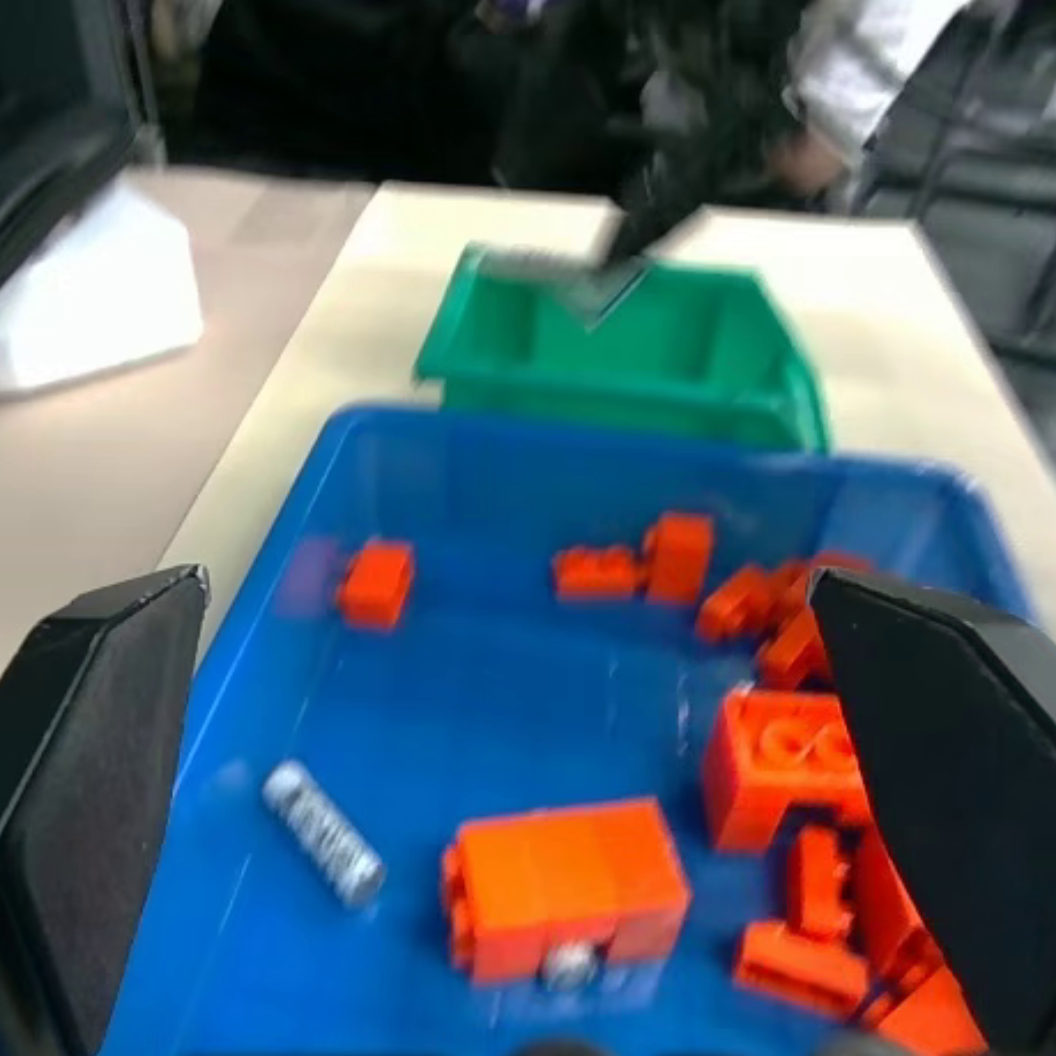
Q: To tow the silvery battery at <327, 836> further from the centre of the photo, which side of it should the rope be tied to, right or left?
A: left
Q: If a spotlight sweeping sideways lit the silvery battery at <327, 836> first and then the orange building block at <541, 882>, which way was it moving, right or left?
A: right
